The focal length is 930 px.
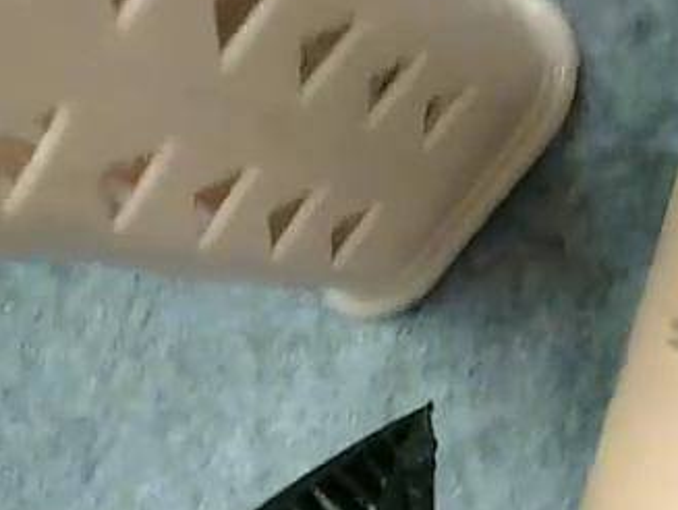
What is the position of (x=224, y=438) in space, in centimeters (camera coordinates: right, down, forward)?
(-2.5, 4.0, 20.9)

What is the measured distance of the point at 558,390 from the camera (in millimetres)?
166

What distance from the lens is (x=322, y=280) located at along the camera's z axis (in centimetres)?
17.3

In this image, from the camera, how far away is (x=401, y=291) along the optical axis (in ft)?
0.61

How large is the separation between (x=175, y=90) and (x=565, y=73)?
7.8 cm

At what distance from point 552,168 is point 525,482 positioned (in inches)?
2.29

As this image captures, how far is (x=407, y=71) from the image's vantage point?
0.489 feet

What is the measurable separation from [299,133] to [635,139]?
0.202ft

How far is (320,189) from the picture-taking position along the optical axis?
0.16 m

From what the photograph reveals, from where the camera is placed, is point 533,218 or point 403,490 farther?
point 533,218

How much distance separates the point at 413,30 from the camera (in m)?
0.14

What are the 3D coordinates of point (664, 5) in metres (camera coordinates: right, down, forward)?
(0.058, -0.045, 0.164)

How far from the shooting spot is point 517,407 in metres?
0.17

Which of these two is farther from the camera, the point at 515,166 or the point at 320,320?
the point at 320,320

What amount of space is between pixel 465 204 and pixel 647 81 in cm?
4.1

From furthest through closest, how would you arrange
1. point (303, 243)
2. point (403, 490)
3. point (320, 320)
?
point (320, 320), point (303, 243), point (403, 490)

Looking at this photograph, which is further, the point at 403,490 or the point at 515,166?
the point at 515,166

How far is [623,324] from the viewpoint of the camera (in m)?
0.16

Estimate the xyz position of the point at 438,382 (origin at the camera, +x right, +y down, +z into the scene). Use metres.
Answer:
(0.019, 0.025, 0.181)

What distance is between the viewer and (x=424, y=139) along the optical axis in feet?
0.54

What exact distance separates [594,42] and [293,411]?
9.6cm

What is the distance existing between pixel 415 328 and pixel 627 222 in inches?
1.86

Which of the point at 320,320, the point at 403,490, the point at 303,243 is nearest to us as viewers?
the point at 403,490
